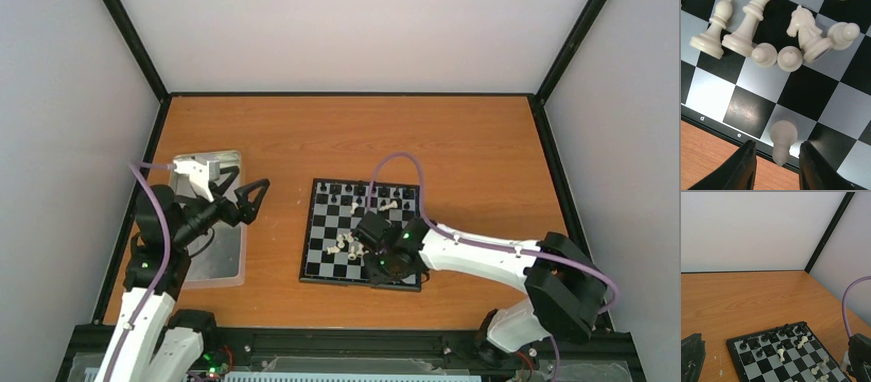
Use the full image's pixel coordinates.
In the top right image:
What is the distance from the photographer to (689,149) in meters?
0.149

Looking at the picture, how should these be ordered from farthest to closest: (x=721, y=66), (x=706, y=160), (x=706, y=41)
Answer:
1. (x=706, y=160)
2. (x=721, y=66)
3. (x=706, y=41)

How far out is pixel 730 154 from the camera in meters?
0.144

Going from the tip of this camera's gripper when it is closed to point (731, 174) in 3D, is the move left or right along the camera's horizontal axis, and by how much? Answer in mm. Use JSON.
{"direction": "left", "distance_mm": 18}

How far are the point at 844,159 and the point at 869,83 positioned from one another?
58 mm

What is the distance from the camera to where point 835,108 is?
10.5 centimetres

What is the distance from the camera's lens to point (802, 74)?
0.102m

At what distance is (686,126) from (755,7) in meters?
0.120

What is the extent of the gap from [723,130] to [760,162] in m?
0.048

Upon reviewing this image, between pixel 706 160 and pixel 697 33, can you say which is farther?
pixel 706 160

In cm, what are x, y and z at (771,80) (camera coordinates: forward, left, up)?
(10.6, 0.3, 1.0)

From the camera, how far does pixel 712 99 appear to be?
0.115 meters

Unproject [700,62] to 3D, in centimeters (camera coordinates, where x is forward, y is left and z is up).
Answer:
(10.9, 5.3, 2.3)

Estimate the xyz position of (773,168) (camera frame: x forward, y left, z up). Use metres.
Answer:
(0.142, 0.003, -0.067)

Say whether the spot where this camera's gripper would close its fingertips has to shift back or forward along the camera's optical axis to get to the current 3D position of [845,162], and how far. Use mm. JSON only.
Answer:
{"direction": "forward", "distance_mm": 18}

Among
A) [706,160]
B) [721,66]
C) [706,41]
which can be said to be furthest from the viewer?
[706,160]

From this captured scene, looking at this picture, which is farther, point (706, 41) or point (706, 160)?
point (706, 160)

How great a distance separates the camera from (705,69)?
4.33 inches

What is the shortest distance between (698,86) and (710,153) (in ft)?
0.233

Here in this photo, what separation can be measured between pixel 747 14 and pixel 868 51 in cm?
7.7

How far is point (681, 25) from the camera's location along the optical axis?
10.5 centimetres

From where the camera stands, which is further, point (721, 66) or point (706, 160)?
point (706, 160)

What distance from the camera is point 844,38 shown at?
0.077 metres

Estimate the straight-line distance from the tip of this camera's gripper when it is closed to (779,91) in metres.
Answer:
0.036

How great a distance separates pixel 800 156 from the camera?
0.305ft

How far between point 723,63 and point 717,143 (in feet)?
0.254

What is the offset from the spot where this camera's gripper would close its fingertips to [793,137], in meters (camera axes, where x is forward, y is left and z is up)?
(0.009, -0.009, 0.004)
